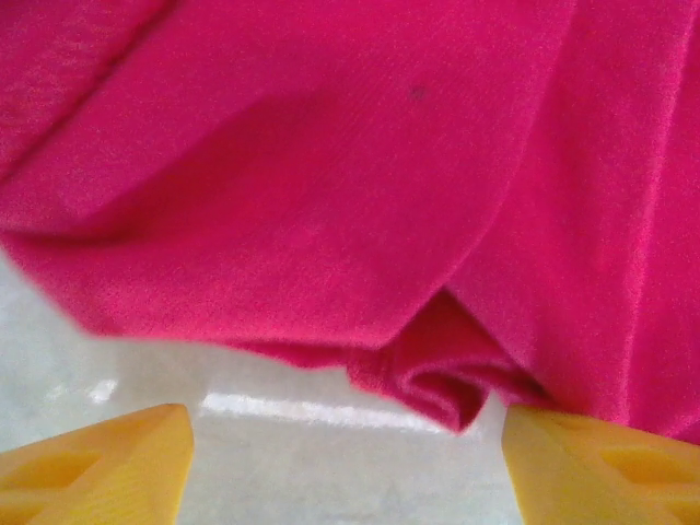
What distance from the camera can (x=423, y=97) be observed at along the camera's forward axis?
79 millimetres

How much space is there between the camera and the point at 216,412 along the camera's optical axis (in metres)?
0.106

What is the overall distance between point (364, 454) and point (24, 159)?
103 mm

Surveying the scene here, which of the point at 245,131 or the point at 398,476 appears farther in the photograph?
the point at 398,476

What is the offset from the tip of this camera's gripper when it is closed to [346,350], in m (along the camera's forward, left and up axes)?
(0.002, 0.000, 0.016)

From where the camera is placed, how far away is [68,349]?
0.096m

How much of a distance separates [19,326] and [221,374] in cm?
4.5

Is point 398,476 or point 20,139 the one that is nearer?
point 20,139

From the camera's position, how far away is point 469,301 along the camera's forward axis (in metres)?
0.086

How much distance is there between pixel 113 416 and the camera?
102mm

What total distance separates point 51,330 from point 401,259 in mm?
79

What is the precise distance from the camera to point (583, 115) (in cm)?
8.9

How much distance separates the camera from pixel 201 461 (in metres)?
0.109

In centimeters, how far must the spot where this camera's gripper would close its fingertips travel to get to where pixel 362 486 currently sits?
3.8

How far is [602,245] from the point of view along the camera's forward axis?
0.295ft

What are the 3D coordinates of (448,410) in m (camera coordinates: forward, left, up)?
(0.097, -0.024, -0.033)

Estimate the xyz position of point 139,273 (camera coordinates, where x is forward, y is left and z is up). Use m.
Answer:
(0.075, 0.036, -0.002)

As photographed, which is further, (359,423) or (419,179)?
(359,423)

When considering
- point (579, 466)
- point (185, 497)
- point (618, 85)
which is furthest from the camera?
point (185, 497)

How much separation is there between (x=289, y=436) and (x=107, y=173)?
0.076 meters

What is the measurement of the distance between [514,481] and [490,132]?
0.072m

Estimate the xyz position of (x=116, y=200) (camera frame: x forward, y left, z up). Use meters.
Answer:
(0.079, 0.042, 0.012)

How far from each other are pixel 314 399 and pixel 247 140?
0.216 feet

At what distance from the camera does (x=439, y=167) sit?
0.263 feet

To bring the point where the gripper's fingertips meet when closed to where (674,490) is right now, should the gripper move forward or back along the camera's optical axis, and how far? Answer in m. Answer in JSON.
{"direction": "back", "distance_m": 0.034}

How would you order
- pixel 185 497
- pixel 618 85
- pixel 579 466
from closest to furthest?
pixel 579 466 < pixel 618 85 < pixel 185 497

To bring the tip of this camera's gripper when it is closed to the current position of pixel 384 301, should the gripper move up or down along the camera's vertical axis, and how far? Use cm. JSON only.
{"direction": "up", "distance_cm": 2.8}
